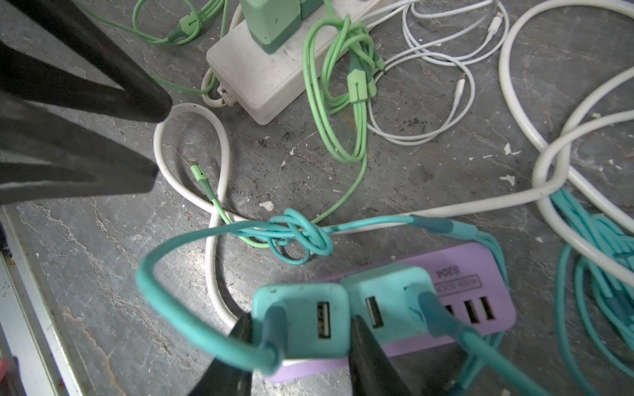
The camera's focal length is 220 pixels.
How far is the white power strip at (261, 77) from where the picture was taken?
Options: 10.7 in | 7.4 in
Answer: 7.4 in
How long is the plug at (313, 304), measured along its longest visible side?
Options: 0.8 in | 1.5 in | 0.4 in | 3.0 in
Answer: 1.5 in
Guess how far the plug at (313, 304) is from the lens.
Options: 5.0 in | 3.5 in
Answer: 3.5 in
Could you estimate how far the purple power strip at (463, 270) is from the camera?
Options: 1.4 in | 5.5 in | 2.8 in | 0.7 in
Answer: 5.5 in
